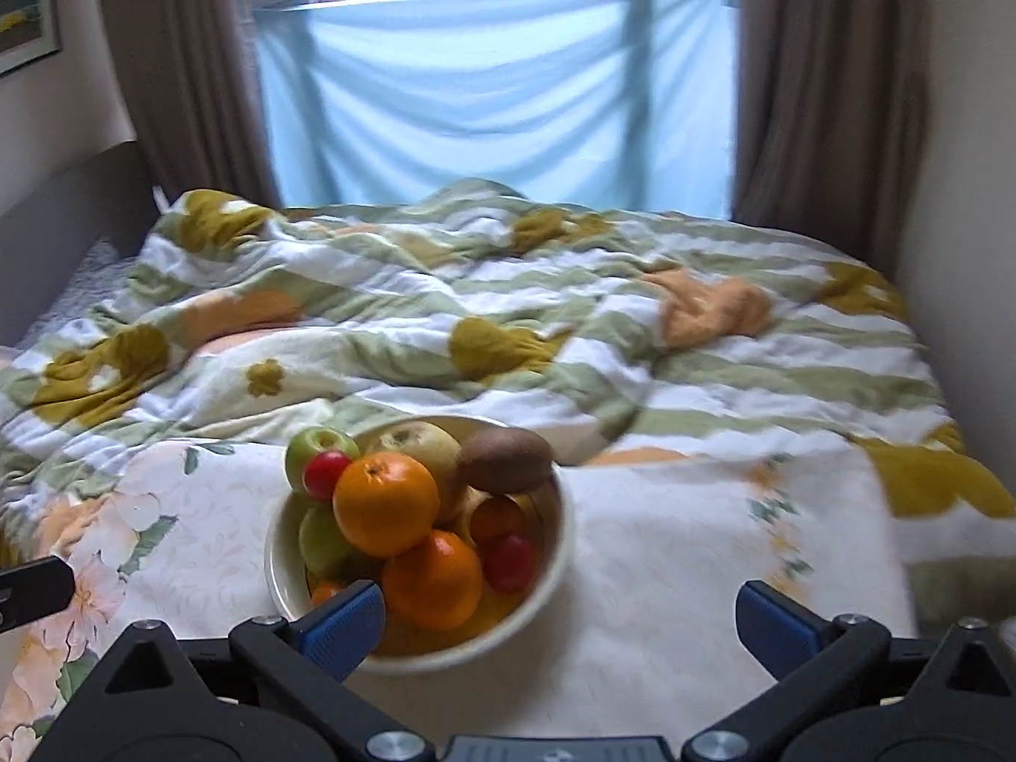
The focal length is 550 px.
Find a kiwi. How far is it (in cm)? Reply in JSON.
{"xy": [496, 459], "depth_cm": 30.9}
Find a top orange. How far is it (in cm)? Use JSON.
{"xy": [385, 496], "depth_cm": 26.1}
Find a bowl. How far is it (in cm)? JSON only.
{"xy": [549, 499], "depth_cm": 33.3}
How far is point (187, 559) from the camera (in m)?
0.333
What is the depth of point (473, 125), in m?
1.229
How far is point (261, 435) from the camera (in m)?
0.683
